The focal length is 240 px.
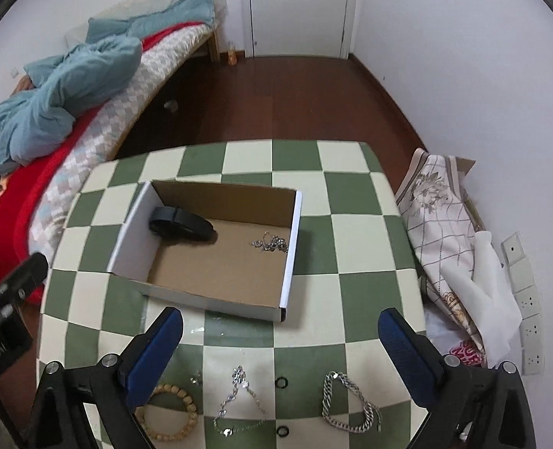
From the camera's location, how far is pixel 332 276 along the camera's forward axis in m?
0.262

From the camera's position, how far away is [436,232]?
1.753 ft

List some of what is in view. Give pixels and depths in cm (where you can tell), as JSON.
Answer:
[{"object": "cardboard box", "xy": [287, 265], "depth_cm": 19.5}, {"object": "black band", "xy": [183, 221]}, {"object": "small silver chain", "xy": [271, 245]}]

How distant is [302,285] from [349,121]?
1.174 m

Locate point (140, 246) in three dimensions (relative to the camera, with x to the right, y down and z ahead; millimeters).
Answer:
(-157, 23, 242)

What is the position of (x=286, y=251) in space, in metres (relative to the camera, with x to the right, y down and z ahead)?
(0.011, 0.031, 0.277)

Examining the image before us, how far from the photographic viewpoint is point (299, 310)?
0.796 feet

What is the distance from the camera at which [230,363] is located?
8.37 inches

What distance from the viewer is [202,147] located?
38.5cm

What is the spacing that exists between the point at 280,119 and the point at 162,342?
124.6 cm

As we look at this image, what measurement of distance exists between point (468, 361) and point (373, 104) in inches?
57.55

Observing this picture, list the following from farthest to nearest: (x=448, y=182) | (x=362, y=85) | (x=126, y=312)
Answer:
(x=362, y=85)
(x=448, y=182)
(x=126, y=312)

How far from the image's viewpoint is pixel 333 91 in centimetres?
136.9

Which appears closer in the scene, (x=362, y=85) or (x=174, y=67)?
(x=174, y=67)

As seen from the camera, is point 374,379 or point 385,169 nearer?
point 374,379

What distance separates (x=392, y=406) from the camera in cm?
17.8

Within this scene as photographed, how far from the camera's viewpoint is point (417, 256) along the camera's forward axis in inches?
22.24

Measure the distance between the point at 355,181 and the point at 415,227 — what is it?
1.205 feet
